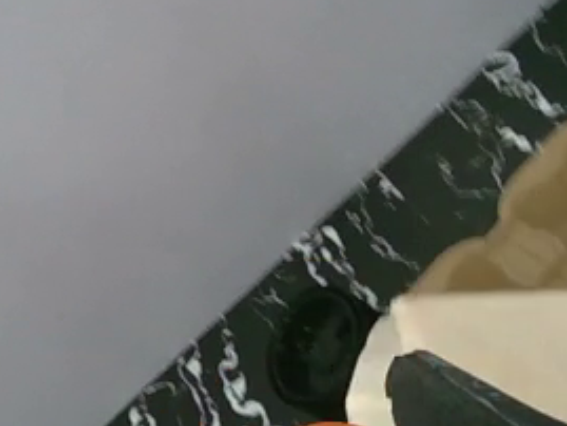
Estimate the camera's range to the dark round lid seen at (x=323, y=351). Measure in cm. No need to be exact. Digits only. 60
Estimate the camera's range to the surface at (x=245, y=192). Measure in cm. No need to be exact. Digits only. 71
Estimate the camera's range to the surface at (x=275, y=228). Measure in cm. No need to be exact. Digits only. 75
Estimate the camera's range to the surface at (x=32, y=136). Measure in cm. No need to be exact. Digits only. 59
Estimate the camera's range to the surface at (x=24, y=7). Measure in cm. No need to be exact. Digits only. 53
